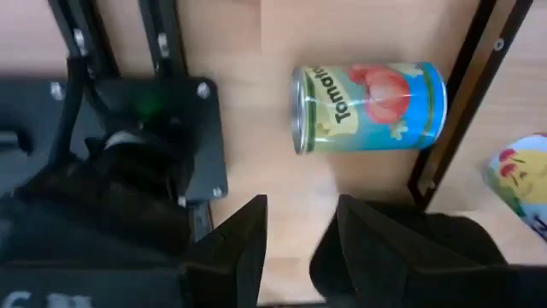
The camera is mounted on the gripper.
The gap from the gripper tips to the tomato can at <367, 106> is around 102 millimetres.
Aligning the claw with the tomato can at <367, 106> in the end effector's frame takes 50 millimetres to the right and 24 millimetres up.
